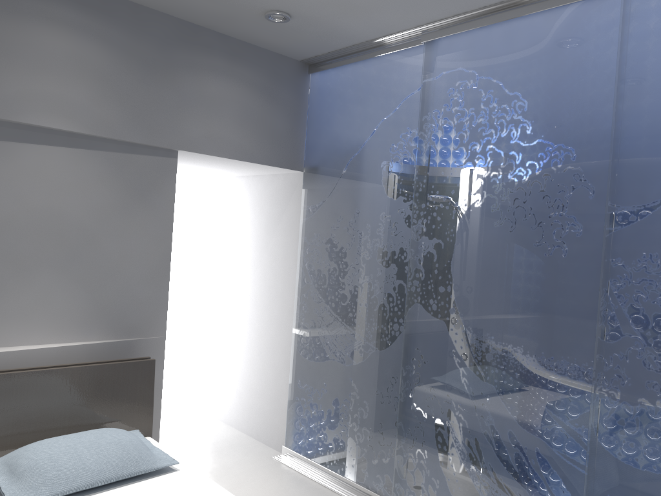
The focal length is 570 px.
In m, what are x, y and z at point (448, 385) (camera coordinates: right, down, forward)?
(0.62, 0.72, 2.98)

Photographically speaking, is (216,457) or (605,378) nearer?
(605,378)

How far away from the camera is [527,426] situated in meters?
2.65

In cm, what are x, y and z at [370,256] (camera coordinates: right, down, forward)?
(24, 5, 347)

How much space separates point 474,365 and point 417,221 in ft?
2.74

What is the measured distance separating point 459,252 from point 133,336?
6.14ft

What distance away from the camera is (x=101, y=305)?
3.12 m

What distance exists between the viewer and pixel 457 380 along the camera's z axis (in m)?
2.94

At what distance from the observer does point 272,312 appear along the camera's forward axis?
4224mm

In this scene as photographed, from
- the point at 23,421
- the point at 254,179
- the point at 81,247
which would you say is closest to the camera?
the point at 23,421

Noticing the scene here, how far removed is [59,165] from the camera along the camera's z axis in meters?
2.94

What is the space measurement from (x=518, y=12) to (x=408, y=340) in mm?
1772

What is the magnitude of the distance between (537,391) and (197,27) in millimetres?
2720

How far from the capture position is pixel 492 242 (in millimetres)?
2828

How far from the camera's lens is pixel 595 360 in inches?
94.9

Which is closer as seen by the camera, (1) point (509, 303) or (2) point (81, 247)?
(1) point (509, 303)

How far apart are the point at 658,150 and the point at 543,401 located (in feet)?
3.88

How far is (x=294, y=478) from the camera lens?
12.0ft

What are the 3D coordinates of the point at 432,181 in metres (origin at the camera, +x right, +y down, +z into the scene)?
(0.56, -0.36, 3.12)

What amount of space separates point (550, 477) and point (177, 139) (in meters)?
2.62

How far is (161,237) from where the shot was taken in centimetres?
333

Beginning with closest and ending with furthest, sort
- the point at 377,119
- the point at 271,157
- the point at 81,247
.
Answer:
1. the point at 81,247
2. the point at 377,119
3. the point at 271,157

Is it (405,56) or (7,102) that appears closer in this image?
(7,102)
